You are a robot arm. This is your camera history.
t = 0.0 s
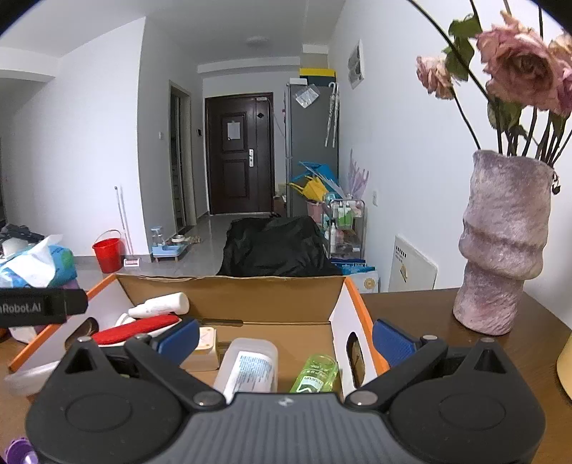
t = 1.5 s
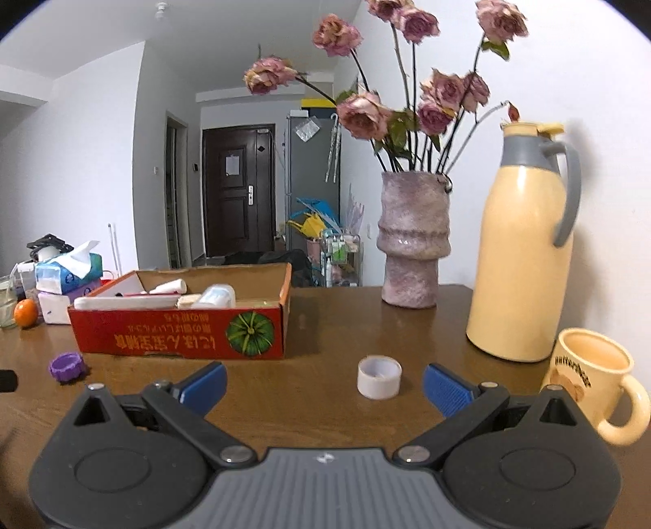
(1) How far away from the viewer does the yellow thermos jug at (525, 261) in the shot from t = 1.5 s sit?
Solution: about 12.0 inches
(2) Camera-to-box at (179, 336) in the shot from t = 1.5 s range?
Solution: about 13.4 inches
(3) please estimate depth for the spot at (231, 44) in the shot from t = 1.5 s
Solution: about 91.1 inches
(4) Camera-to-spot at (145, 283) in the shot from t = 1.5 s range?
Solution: about 21.1 inches
